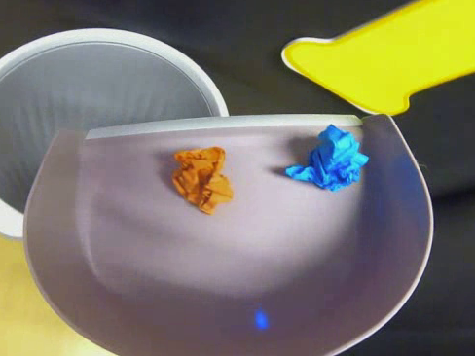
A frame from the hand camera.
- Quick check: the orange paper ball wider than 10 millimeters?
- yes
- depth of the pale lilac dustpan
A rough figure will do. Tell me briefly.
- About 162 millimeters.
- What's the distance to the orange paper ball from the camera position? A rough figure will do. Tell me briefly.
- 166 millimeters, roughly.
